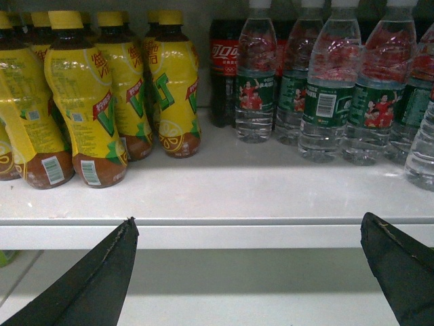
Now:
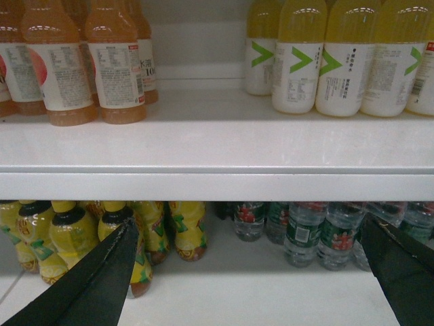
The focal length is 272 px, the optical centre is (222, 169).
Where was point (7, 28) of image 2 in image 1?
out of view
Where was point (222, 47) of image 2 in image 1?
out of view
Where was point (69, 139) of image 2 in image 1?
out of view
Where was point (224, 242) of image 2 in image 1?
[223, 143]
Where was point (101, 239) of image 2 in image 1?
[47, 76]
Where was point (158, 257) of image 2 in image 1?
[136, 149]
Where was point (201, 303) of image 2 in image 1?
[192, 193]
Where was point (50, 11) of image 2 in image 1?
out of view
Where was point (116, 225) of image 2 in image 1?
[68, 51]
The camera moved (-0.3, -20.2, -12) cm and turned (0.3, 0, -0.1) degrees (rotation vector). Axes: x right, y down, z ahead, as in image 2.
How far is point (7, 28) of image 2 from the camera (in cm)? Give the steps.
In image 1: out of view, so can't triangulate
Depth by eye ≈ 36.5 cm
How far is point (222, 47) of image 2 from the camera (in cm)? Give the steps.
In image 1: out of view, so can't triangulate
Depth by eye ≈ 51.8 cm
